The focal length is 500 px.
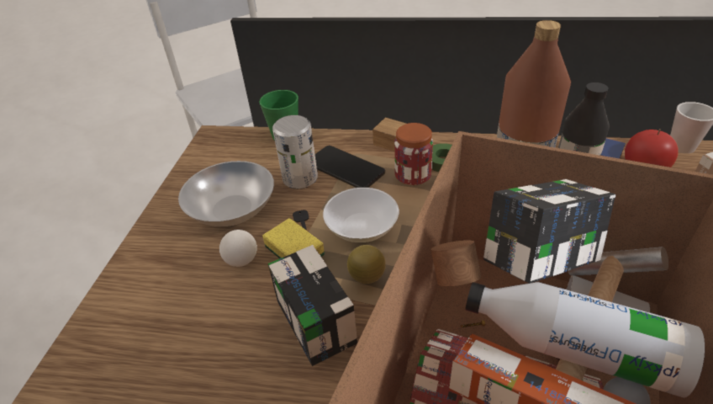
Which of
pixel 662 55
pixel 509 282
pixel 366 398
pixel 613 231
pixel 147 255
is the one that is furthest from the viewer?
pixel 662 55

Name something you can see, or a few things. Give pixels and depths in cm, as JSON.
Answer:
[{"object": "bottle", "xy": [597, 334], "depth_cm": 44.8}, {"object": "phone", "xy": [347, 167], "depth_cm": 95.3}, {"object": "box", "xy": [314, 304], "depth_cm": 62.0}, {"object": "bowl", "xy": [361, 214], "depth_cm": 85.9}]

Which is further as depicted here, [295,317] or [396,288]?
[295,317]

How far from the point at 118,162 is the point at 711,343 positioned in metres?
2.602

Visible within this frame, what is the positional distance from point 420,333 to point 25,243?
2.082 metres

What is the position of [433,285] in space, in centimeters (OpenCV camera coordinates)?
(10.6, 11.5, 69.0)

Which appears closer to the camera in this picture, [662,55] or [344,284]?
[344,284]

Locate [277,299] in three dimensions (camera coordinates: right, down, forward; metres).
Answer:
(-0.115, 0.140, 0.724)

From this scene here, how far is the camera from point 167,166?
98.34 inches

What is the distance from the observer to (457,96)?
1.317 meters

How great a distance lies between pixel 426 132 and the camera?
86.9cm

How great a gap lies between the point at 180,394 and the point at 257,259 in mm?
234

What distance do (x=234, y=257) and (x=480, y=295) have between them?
399mm

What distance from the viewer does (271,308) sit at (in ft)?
2.377

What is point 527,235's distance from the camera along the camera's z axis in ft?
1.615

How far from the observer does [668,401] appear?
1.832ft

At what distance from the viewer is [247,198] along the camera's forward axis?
0.910 meters

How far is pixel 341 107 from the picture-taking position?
1389mm
